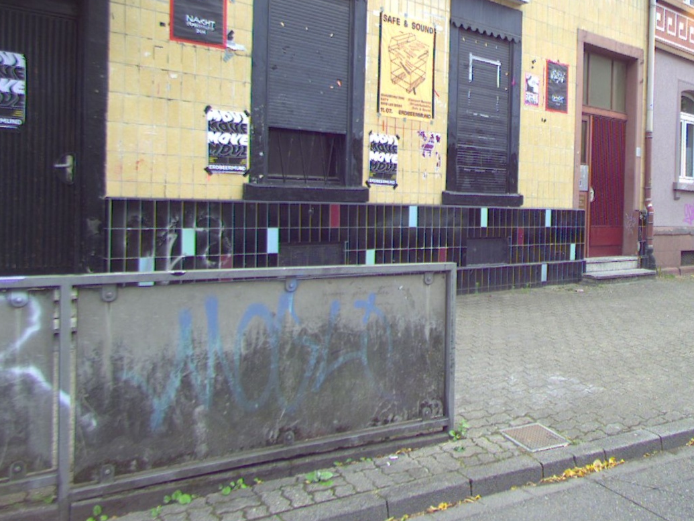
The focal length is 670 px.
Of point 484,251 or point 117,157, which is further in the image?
point 484,251

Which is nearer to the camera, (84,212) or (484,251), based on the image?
(84,212)

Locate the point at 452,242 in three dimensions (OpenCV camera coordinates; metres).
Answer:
(1.36, -0.21, 8.47)

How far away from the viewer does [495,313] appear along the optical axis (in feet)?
24.4

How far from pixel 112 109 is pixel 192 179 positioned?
92 cm

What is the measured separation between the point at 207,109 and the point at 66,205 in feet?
4.87

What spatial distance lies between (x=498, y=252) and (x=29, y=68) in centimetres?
591

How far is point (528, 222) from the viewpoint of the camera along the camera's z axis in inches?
364

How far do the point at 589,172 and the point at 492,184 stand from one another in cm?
254

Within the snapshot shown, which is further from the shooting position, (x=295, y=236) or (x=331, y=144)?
(x=331, y=144)

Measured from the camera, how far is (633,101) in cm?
1094

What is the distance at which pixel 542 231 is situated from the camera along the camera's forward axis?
9.47m

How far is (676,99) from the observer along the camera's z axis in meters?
11.5

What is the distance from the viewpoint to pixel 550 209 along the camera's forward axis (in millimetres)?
9553

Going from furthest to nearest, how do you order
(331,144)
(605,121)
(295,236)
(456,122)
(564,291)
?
1. (605,121)
2. (564,291)
3. (456,122)
4. (331,144)
5. (295,236)

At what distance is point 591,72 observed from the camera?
10.4 metres

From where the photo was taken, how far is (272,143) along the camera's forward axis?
7336mm

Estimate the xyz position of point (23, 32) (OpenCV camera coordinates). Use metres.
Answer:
(-2.67, -1.85, 5.99)

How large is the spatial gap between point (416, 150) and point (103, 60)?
142 inches

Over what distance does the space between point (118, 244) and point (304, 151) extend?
2.25m

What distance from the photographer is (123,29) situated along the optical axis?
622cm

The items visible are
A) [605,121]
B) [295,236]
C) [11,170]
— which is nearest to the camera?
[11,170]

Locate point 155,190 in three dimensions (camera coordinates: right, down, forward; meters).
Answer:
(-1.74, -0.64, 6.52)
